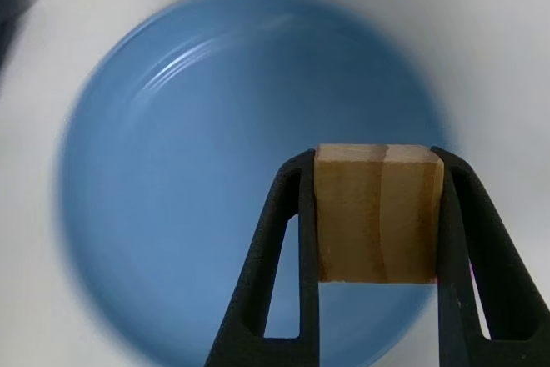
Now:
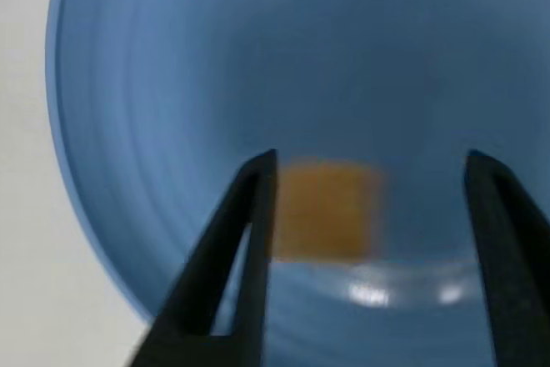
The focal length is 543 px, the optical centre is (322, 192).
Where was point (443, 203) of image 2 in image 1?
[294, 249]
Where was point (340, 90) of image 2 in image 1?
[226, 191]
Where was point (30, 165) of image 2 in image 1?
[46, 260]
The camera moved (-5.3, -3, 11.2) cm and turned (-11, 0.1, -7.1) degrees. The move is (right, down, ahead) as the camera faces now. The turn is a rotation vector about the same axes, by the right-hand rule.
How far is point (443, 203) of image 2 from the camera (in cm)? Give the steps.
Match in image 1: (294, 249)
Lens distortion: small
Corrected for the turn = (294, 249) rotated by (11, -0.1, 7.1) degrees = (293, 141)
Disparity in x = 293 - 443 = -150 px
Pixels from centre = 293 - 322 = -29 px
Depth = (focal length * move right - pixels from centre * move ahead) / disparity = (543 * (-5.3) - (-29) * 11.2) / (-150) = (-2877.9 - (-324.8)) / (-150) = -2553.1 / (-150) = 17.0 cm
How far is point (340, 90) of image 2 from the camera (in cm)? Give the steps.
Match in image 1: (226, 191)
Lens distortion: small
Corrected for the turn = (226, 191) rotated by (11, -0.1, 7.1) degrees = (230, 73)
Disparity in x = 230 - 340 = -110 px
Pixels from centre = 230 - 322 = -92 px
Depth = (focal length * move right - pixels from centre * move ahead) / disparity = (543 * (-5.3) - (-92) * 11.2) / (-110) = (-2877.9 - (-1030.4)) / (-110) = -1847.5 / (-110) = 16.8 cm
